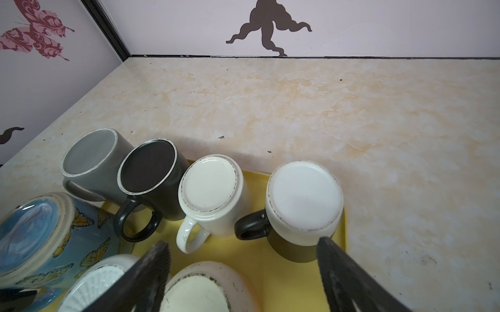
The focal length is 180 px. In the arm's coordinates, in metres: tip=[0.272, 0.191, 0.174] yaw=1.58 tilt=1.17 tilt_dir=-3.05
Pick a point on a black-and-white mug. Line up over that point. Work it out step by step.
Black-and-white mug: pixel (301, 215)
Spot straight below the gripper: (265, 279)
Error right in the picture ≈ 0.042 m
Error up in the picture ≈ 0.034 m
Picture right, in the arm's axes = (cos(yaw), sin(yaw)) = (cos(1.58), sin(1.58)) = (-0.009, 1.000)
Picture up, in the arm's axes = (-sin(yaw), cos(yaw)) = (-1.000, -0.009)
Move = error right * picture right + error up * picture up = 0.042 * (-0.009, 1.000) + 0.034 * (-1.000, -0.009) = (-0.034, 0.042) m
New position = tip + move = (0.272, 0.191) + (-0.034, 0.042) = (0.238, 0.233) m
Distance to move = sqrt((-0.034)^2 + 0.042^2) = 0.054 m
Lined up before moving (within 0.02 m)? 0.054 >= 0.02, so no
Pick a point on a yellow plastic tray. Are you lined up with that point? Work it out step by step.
Yellow plastic tray: pixel (287, 284)
Spot straight below the gripper: (265, 279)
Error right in the picture ≈ 0.026 m
Error up in the picture ≈ -0.005 m
Picture right, in the arm's axes = (cos(yaw), sin(yaw)) = (cos(1.58), sin(1.58)) = (-0.009, 1.000)
Picture up, in the arm's axes = (-sin(yaw), cos(yaw)) = (-1.000, -0.009)
Move = error right * picture right + error up * picture up = 0.026 * (-0.009, 1.000) + (-0.005) * (-1.000, -0.009) = (0.005, 0.026) m
New position = tip + move = (0.272, 0.191) + (0.005, 0.026) = (0.277, 0.217) m
Distance to move = sqrt(0.005^2 + 0.026^2) = 0.026 m
Lined up (within 0.02 m)? 0.026 >= 0.02, so no
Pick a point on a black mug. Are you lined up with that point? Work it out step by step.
Black mug: pixel (153, 167)
Spot straight below the gripper: (265, 279)
Error right in the picture ≈ -0.123 m
Error up in the picture ≈ 0.103 m
Picture right, in the arm's axes = (cos(yaw), sin(yaw)) = (cos(1.58), sin(1.58)) = (-0.009, 1.000)
Picture up, in the arm's axes = (-sin(yaw), cos(yaw)) = (-1.000, -0.009)
Move = error right * picture right + error up * picture up = -0.123 * (-0.009, 1.000) + 0.103 * (-1.000, -0.009) = (-0.102, -0.124) m
New position = tip + move = (0.272, 0.191) + (-0.102, -0.124) = (0.170, 0.067) m
Distance to move = sqrt((-0.102)^2 + (-0.124)^2) = 0.161 m
Lined up (within 0.02 m)? 0.161 >= 0.02, so no
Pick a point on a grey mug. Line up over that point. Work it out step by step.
Grey mug: pixel (92, 159)
Spot straight below the gripper: (265, 279)
Error right in the picture ≈ -0.205 m
Error up in the picture ≈ 0.115 m
Picture right, in the arm's axes = (cos(yaw), sin(yaw)) = (cos(1.58), sin(1.58)) = (-0.009, 1.000)
Picture up, in the arm's axes = (-sin(yaw), cos(yaw)) = (-1.000, -0.009)
Move = error right * picture right + error up * picture up = -0.205 * (-0.009, 1.000) + 0.115 * (-1.000, -0.009) = (-0.113, -0.206) m
New position = tip + move = (0.272, 0.191) + (-0.113, -0.206) = (0.159, -0.015) m
Distance to move = sqrt((-0.113)^2 + (-0.206)^2) = 0.235 m
Lined up before moving (within 0.02 m)? 0.235 >= 0.02, so no
